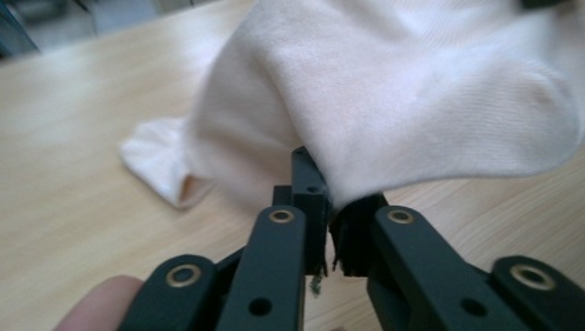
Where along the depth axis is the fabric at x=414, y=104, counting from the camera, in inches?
approx. 3.0 in
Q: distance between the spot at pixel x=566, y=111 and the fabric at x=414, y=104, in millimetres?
approx. 36 mm
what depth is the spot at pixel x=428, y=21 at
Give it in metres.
approx. 0.088 m
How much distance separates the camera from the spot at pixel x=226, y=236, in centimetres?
approx. 18.3 cm
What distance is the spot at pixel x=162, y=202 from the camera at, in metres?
approx. 0.207 m
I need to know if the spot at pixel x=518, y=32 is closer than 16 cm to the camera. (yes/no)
yes
